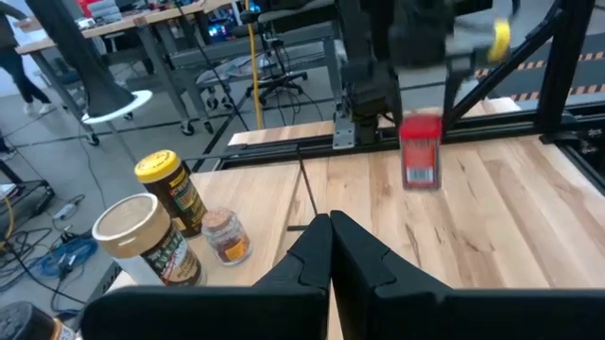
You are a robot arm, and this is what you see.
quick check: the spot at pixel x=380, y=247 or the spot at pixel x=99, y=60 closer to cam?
spot at pixel x=380, y=247
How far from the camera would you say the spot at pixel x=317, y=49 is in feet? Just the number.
7.4
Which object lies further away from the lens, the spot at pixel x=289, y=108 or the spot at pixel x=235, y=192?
spot at pixel x=289, y=108
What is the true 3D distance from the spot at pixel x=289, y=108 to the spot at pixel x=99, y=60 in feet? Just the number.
4.9
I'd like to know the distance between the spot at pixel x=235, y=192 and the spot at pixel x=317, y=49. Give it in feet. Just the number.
6.7
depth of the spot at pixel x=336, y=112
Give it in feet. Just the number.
2.8
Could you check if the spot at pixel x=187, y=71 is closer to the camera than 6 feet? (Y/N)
N
